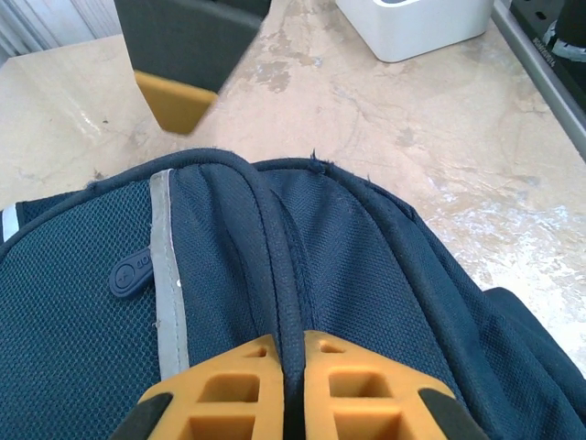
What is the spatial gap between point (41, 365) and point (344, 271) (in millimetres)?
101

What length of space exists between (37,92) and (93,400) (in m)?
0.547

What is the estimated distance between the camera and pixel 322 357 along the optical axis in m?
0.075

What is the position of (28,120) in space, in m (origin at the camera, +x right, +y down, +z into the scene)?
(-0.341, -0.127, 0.462)

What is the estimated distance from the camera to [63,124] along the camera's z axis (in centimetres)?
44.0

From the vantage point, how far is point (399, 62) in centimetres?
37.6

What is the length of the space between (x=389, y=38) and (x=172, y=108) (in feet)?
0.919

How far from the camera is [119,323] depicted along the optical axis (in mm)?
114

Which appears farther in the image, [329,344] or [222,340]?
[222,340]

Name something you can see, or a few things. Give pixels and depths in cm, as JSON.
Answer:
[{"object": "grey reflective strip", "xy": [167, 266], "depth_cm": 11.4}, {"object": "white bin", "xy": [417, 23], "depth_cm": 34.5}, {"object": "tabletop", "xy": [385, 119], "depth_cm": 33.2}, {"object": "student bag", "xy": [385, 275], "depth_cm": 11.4}]

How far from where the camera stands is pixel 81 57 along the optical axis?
53.6cm

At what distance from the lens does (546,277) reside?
0.735 ft

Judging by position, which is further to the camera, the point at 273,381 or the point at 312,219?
the point at 312,219

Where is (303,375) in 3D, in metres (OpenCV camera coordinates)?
(0.003, 0.031, 0.069)

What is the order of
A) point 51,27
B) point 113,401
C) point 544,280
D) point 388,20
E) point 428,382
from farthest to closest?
point 51,27 → point 388,20 → point 544,280 → point 113,401 → point 428,382

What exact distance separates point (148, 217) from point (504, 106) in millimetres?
318

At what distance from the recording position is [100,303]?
118 millimetres

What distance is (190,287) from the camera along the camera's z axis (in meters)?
0.112
